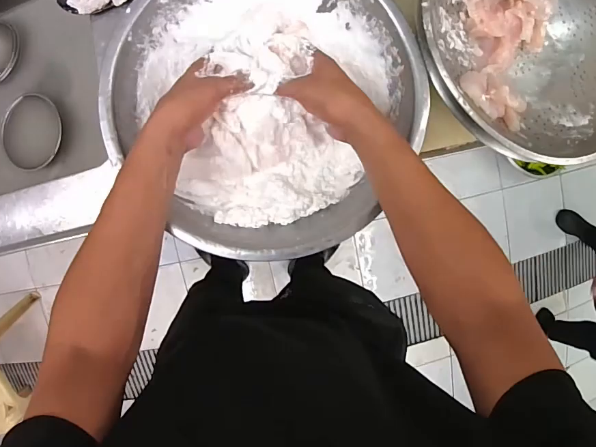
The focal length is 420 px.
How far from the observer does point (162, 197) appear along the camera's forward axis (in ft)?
1.322

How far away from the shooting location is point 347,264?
4.886 feet

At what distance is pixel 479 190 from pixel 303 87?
126.3 cm

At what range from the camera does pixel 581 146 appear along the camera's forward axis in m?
0.437

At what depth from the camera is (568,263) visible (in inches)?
61.54

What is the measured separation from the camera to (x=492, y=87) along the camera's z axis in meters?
0.487

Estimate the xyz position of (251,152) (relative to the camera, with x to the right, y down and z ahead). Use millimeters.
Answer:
(-53, -80, 468)

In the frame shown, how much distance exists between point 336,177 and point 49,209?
41.0 centimetres

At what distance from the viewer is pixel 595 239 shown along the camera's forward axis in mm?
1273

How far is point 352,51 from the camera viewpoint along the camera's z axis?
515mm

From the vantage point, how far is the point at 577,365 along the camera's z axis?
67.89 inches

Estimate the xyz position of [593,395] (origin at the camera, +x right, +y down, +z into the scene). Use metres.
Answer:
(1.586, 0.950, 1.709)

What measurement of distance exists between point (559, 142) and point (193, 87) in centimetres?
44.9

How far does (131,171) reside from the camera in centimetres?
38.0

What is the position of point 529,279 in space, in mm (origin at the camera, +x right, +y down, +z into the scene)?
(1005, 254, 1620)

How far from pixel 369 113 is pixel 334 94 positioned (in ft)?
0.139
